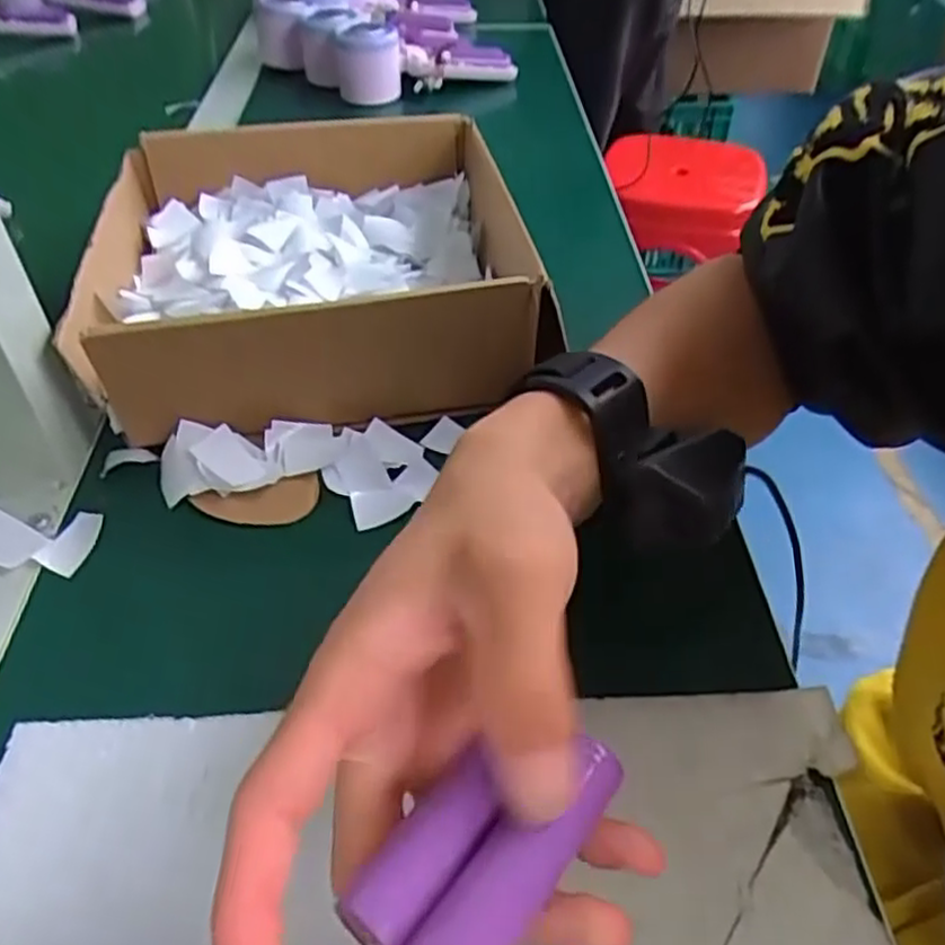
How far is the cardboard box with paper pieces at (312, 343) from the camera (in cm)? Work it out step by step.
Endpoints: (54, 334), (550, 282)
True size ≈ 27.3 cm
Size in the image = √((550 - 54)² + (334 - 282)²) = 499 px
Focal length ≈ 790 px
Depth = focal length · true size / size in the image = 790 · 27.3 / 499 = 43.2 cm
